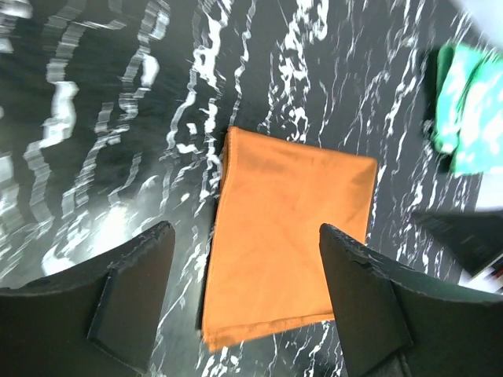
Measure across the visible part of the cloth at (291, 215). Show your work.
Physical span ≈ 24.0 cm
Endpoints: (274, 332), (302, 144)
Span in pixels = √((302 − 274)² + (332 − 144)²) = 190 px
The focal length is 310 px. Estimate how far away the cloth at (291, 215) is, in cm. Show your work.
Distance = focal length × physical span / span in pixels = 310 × 24.0 / 190 = 39.2 cm
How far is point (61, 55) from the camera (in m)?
0.235
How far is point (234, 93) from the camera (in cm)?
32.2
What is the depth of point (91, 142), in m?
0.254
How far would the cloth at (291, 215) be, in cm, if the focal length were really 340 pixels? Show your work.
Distance = focal length × physical span / span in pixels = 340 × 24.0 / 190 = 42.9 cm
